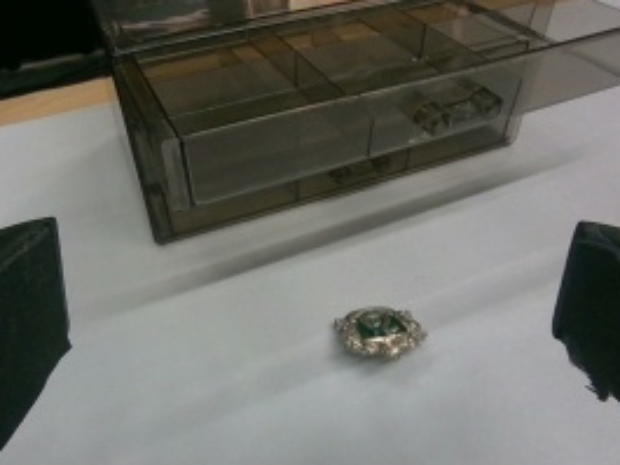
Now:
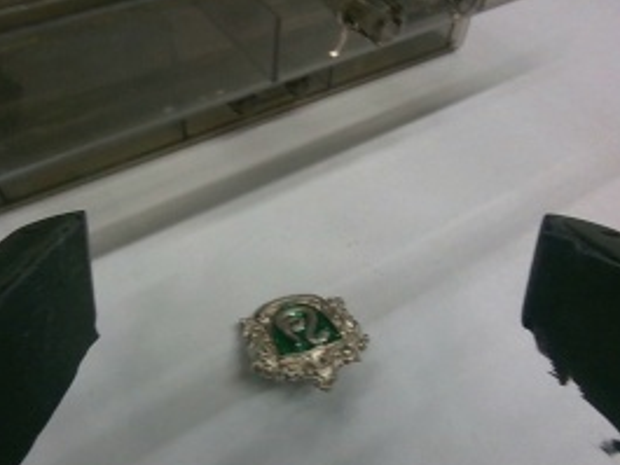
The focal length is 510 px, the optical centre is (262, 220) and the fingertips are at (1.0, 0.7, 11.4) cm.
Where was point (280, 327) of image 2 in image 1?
[364, 323]
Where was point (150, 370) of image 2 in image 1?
[272, 347]
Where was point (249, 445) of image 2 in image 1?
[338, 398]
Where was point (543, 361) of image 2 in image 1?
[579, 373]
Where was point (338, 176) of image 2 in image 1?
[410, 231]
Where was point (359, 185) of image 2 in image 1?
[426, 238]
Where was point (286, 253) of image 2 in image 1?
[369, 280]
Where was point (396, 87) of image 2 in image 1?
[460, 170]
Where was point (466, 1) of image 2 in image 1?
[493, 110]
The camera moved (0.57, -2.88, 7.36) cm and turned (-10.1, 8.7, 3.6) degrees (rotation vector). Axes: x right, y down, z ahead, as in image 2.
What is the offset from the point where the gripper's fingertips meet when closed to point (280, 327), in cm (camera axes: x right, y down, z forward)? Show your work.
Match in image 1: (364, 323)
Lens distortion: small
Without the rotation = (364, 323) rotated by (10.1, -8.7, -3.6) degrees = (287, 227)
Parallax in y = 227 - 327 = -100 px
Pixels from centre = 227 - 220 = 7 px
Depth = (focal length × move down - pixels from centre × move ahead) / parallax = (510 × (-2.88) - 7 × 7.36) / (-100) = (-1468.8 - 51.52) / (-100) = -1520.32 / (-100) = 15.2 cm
Right of the camera = (x - centre x) × depth / focal length = (280 - 262) × 15.2 / 510 = 0.5 cm
Down from the camera = (y - centre y) × depth / focal length = (327 - 220) × 15.2 / 510 = 3.2 cm
From the fingertips = (right, down, depth) - fingertips = (0.5, 3.2, 15.2) - (1.0, 0.7, 11.4) = (-0.5, 2.5, 3.8) cm
Is that point where the fingertips would close? no
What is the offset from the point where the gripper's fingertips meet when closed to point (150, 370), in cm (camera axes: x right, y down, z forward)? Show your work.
Match in image 1: (272, 347)
Lens distortion: small
Without the rotation = (272, 347) rotated by (10.1, -8.7, -3.6) degrees = (200, 257)
Parallax in y = 257 - 370 = -113 px
Pixels from centre = 257 - 220 = 37 px
Depth = (focal length × move down - pixels from centre × move ahead) / parallax = (510 × (-2.88) - 37 × 7.36) / (-113) = (-1468.8 - 272.32) / (-113) = -1741.12 / (-113) = 15.4 cm
Right of the camera = (x - centre x) × depth / focal length = (150 - 262) × 15.4 / 510 = -3.4 cm
Down from the camera = (y - centre y) × depth / focal length = (370 - 220) × 15.4 / 510 = 4.5 cm
From the fingertips = (right, down, depth) - fingertips = (-3.4, 4.5, 15.4) - (1.0, 0.7, 11.4) = (-4.4, 3.8, 4.0) cm
Is that point where the fingertips would close? no
